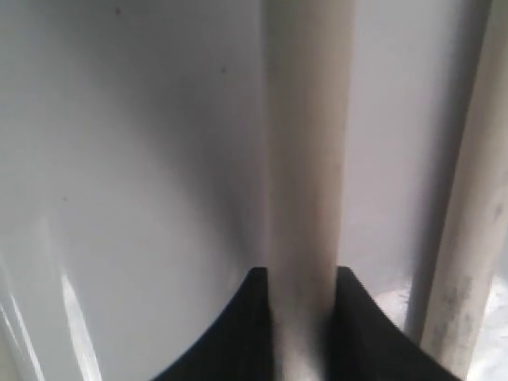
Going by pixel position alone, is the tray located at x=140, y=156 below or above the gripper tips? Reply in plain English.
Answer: The tray located at x=140, y=156 appears above the gripper tips in the image.
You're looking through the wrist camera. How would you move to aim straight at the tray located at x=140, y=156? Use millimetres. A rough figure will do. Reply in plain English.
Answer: 39 mm left and 39 mm up to line up with the tray located at x=140, y=156.
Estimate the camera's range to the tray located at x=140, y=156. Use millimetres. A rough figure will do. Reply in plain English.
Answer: It's 109 mm away.
